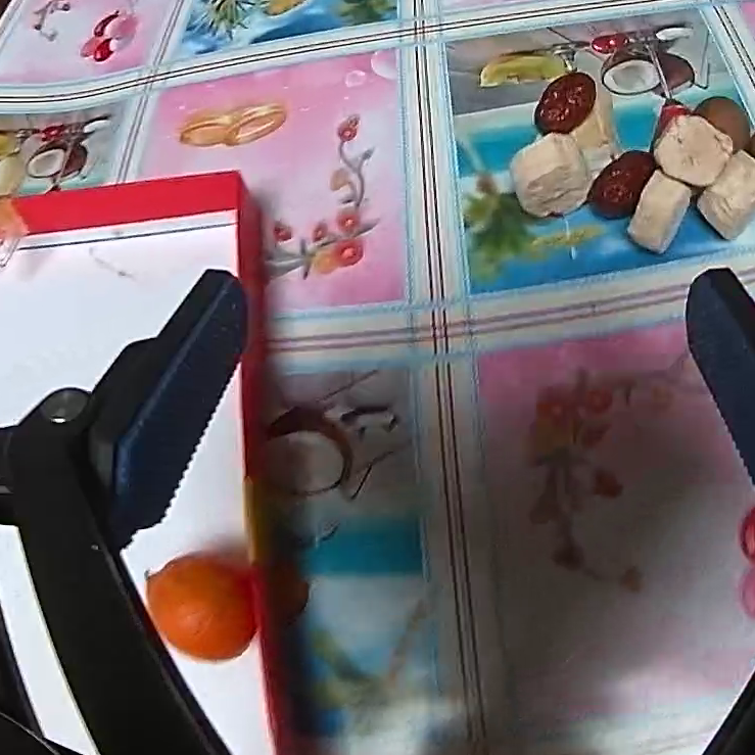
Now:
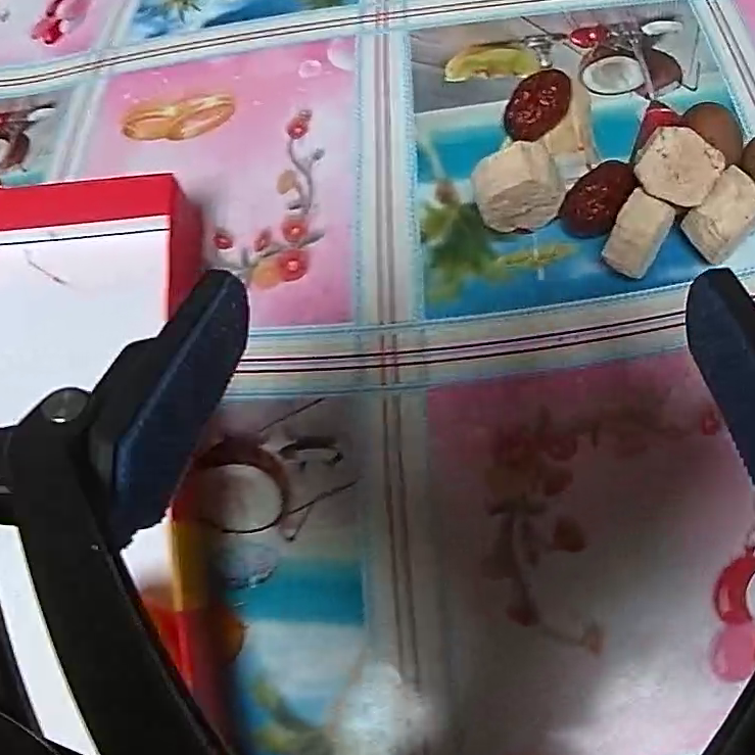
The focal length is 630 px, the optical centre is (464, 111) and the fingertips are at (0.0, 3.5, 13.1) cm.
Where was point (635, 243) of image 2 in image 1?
[657, 219]
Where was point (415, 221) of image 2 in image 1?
[458, 210]
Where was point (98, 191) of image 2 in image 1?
[164, 190]
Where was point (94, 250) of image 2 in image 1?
[159, 246]
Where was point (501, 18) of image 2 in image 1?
[527, 29]
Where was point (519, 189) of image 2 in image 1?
[552, 175]
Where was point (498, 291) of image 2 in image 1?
[535, 268]
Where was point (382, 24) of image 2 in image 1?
[420, 36]
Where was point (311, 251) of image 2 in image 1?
[364, 240]
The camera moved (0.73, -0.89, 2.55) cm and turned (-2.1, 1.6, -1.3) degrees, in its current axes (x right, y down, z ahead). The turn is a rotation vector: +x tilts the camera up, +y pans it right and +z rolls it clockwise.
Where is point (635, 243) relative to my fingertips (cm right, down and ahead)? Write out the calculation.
Same point in image 1: (657, 219)
Lens distortion: small
Corrected for the turn = (657, 219) rotated by (2.1, -1.6, 1.3) degrees = (635, 199)
Parallax in y = 199 - 243 = -44 px
Pixels from centre = 199 - 111 = 88 px
Depth = (focal length · move down - pixels from centre · move ahead) / parallax = (630 · (-0.89) - 88 · 2.55) / (-44) = (-560.7 - 224.4) / (-44) = -785.1 / (-44) = 17.8 cm
Right of the camera ≈ 5.0 cm
Down from the camera ≈ 3.9 cm
Offset = (right, down, depth) - fingertips = (5.0, 3.9, 17.8) - (0.0, 3.5, 13.1) = (5.0, 0.4, 4.7) cm
Between the fingers? no
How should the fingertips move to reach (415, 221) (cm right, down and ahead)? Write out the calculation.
Same point in image 1: (458, 210)
Lens distortion: small
Corrected for the turn = (458, 210) rotated by (2.1, -1.6, 1.3) degrees = (438, 186)
Parallax in y = 186 - 221 = -35 px
Pixels from centre = 186 - 111 = 75 px
Depth = (focal length · move down - pixels from centre · move ahead) / parallax = (630 · (-0.89) - 75 · 2.55) / (-35) = (-560.7 - 191.25) / (-35) = -751.95 / (-35) = 21.5 cm
Right of the camera = (x - centre x) · depth / focal length = (415 - 464) · 21.5 / 630 = -1.7 cm
Down from the camera = (y - centre y) · depth / focal length = (221 - 111) · 21.5 / 630 = 3.8 cm
Offset = (right, down, depth) - fingertips = (-1.7, 3.8, 21.5) - (0.0, 3.5, 13.1) = (-1.7, 0.3, 8.4) cm
Between the fingers? no
